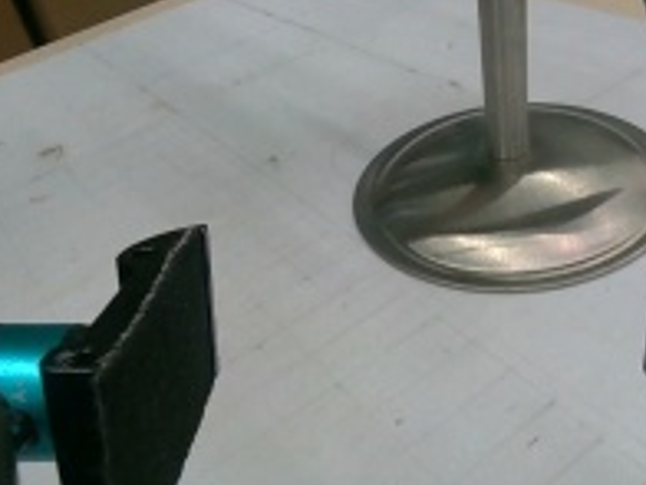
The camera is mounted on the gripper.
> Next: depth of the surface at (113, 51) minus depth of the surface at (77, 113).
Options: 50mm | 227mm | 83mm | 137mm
83mm
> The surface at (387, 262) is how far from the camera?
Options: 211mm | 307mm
307mm
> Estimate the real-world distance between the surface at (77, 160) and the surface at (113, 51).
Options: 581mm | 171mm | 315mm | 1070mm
171mm
